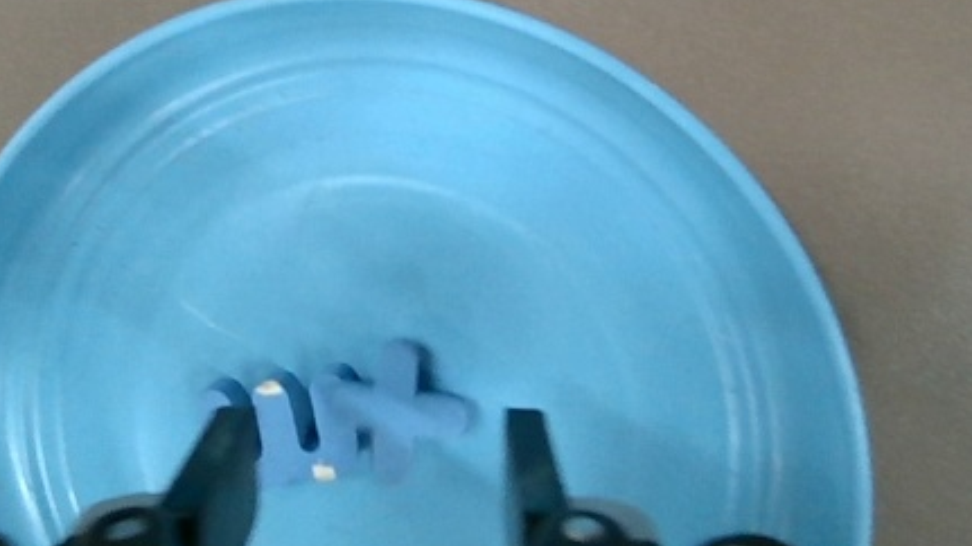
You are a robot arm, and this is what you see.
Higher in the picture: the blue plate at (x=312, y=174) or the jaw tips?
the blue plate at (x=312, y=174)
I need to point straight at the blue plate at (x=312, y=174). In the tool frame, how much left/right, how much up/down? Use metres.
left: 0.016 metres, then up: 0.056 metres
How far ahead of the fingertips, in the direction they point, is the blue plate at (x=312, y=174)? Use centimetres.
3.3 centimetres
